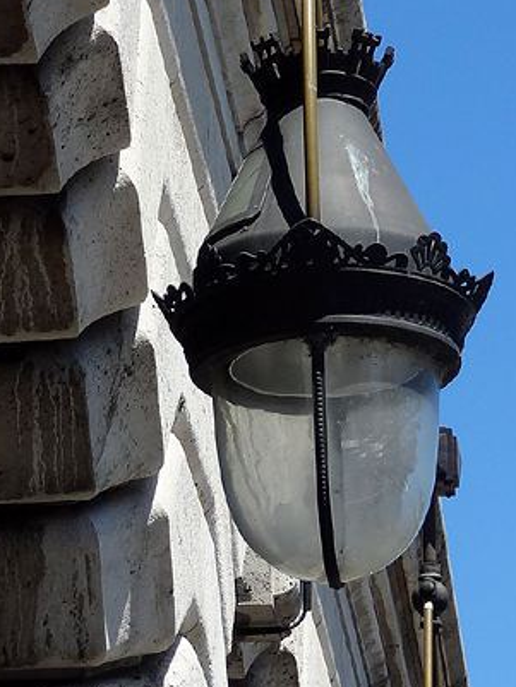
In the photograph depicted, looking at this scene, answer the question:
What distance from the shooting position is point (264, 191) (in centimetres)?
808

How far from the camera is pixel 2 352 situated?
1107 centimetres

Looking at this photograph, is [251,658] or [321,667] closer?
[251,658]

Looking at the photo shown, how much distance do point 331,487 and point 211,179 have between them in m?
5.92

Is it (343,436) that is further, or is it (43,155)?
(43,155)

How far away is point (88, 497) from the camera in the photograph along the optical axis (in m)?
10.9

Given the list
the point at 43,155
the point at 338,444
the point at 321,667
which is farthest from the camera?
the point at 321,667

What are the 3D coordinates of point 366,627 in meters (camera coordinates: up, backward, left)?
(-1.45, -23.22, -0.55)

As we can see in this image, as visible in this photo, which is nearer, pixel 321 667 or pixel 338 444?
pixel 338 444

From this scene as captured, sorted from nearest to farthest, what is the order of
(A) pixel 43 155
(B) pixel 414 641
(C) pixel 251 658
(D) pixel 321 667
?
(A) pixel 43 155, (C) pixel 251 658, (D) pixel 321 667, (B) pixel 414 641

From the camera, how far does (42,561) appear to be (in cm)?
1089

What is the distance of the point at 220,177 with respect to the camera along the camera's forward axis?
1406cm

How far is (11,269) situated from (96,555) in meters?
0.71

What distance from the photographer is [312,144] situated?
7.93 m

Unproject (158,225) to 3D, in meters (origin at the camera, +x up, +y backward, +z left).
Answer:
(0.29, -11.28, 0.25)

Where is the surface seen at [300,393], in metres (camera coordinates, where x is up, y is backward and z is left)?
(-0.08, -7.77, -0.07)

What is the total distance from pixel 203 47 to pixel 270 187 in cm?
559

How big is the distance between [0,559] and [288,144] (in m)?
2.96

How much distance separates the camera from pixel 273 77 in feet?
28.3

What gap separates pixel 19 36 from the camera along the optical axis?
33.7 ft

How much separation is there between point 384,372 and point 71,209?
305 centimetres

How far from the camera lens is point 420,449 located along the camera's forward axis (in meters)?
7.95

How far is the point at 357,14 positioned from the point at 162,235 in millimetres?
3992
